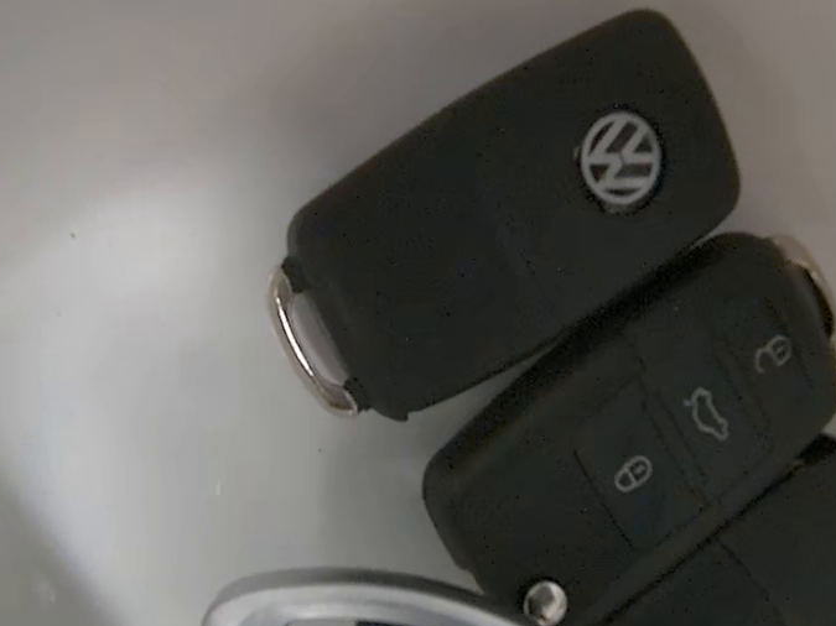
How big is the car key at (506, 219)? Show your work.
True size ~ 6.8 cm
Endpoints: (292, 362), (707, 86)
Apparent size = sqrt((707 - 292)**2 + (362 - 86)**2) = 498 px
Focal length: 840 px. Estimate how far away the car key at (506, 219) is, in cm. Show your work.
Distance = focal length * true size / apparent size = 840 * 6.8 / 498 = 11.5 cm
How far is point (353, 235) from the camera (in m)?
0.110
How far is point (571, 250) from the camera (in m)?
0.115
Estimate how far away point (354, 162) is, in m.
0.122
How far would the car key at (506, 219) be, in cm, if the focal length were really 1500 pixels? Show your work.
Distance = focal length * true size / apparent size = 1500 * 6.8 / 498 = 20.5 cm
